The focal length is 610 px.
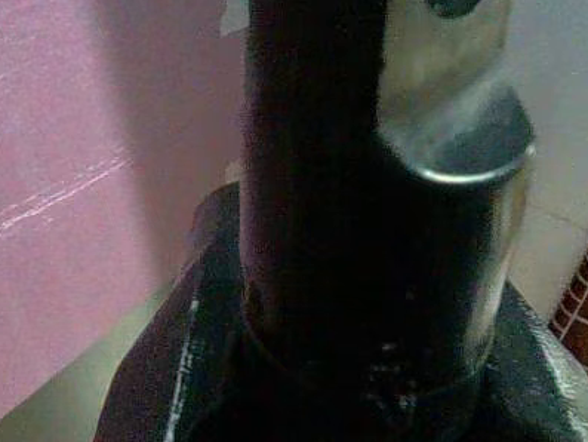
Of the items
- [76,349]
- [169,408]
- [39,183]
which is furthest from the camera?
[76,349]

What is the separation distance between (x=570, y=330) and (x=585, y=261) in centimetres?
6.0

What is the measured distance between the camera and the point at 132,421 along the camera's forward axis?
0.188 ft

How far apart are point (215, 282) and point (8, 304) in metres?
0.365

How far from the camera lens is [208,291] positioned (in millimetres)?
66

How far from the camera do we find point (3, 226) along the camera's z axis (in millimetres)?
353

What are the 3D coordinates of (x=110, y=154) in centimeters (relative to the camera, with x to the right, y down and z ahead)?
(-12.3, -4.4, 40.3)

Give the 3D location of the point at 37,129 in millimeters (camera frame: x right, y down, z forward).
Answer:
(-146, -52, 343)

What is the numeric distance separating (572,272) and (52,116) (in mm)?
397

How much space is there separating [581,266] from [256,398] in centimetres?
45.6

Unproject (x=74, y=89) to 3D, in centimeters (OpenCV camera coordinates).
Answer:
(-12.9, -7.7, 35.3)

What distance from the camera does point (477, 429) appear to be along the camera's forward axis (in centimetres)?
6.1

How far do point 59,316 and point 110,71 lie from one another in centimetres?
18.0

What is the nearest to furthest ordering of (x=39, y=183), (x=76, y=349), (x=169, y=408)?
(x=169, y=408) → (x=39, y=183) → (x=76, y=349)

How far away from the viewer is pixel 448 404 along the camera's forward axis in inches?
2.32

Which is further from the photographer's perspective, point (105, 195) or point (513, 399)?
point (105, 195)

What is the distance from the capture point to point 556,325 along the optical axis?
20.57 inches

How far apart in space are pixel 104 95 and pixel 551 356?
1.168 feet

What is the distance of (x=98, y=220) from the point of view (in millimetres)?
422

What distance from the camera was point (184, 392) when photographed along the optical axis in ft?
0.190

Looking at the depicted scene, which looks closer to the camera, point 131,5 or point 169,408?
point 169,408

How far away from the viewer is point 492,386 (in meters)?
0.061

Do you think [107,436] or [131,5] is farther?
[131,5]
